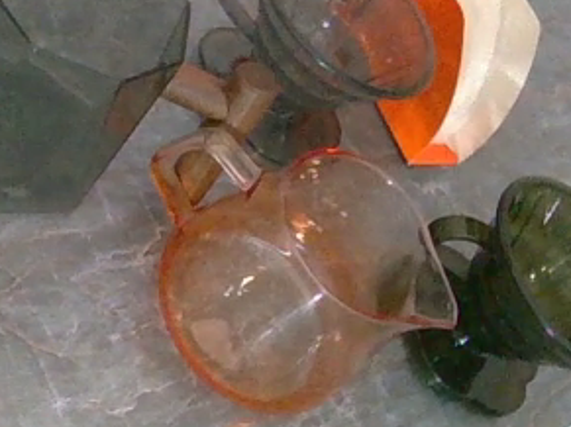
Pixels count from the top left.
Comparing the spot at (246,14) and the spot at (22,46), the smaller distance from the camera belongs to the spot at (22,46).
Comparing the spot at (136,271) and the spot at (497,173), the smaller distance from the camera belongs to the spot at (136,271).
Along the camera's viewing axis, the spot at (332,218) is 372 millimetres out.
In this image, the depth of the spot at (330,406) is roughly 372 millimetres.
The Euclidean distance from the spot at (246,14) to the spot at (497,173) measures 232 millimetres.
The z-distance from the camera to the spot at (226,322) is 358 millimetres.
